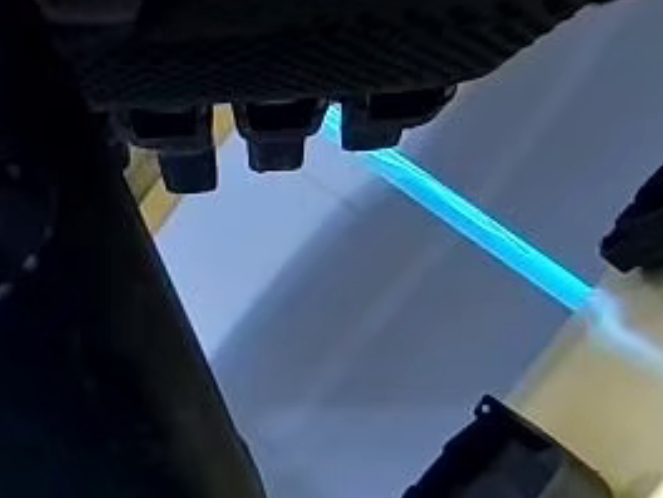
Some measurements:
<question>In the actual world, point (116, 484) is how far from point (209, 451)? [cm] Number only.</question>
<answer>1.0</answer>
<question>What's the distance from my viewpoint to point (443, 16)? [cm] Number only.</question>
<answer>6.4</answer>
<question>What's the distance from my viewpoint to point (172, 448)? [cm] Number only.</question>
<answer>6.0</answer>
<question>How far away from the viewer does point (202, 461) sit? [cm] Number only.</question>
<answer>6.3</answer>
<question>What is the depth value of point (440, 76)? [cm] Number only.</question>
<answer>7.4</answer>
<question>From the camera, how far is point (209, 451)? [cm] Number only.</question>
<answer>6.4</answer>
